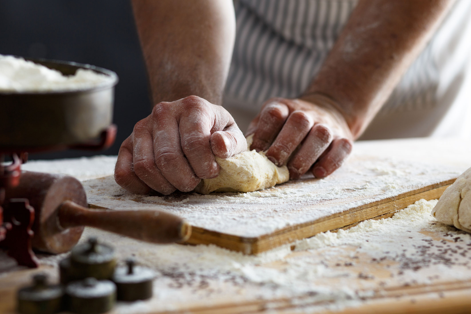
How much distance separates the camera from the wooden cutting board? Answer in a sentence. It's roughly 21.8 in from the lens.
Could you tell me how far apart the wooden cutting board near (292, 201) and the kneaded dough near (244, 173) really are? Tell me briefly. Looks like 2.0 in.
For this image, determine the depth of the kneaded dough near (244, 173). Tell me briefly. Roughly 22.5 in from the viewpoint.
